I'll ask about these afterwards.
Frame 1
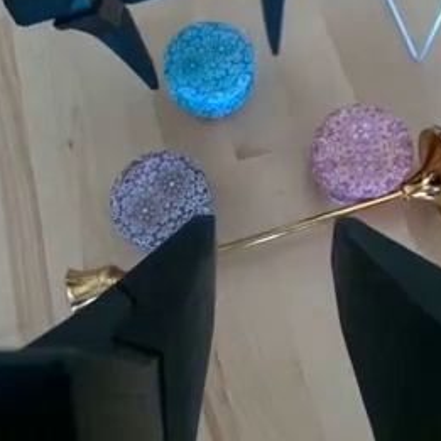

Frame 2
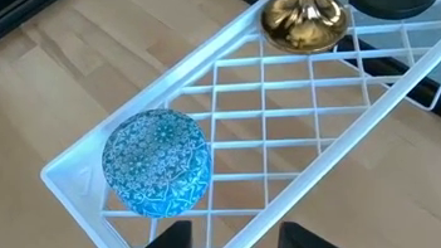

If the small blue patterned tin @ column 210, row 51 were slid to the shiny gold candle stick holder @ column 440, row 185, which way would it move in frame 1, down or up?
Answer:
Down
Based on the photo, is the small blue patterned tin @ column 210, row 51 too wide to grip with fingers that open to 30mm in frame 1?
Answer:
Yes
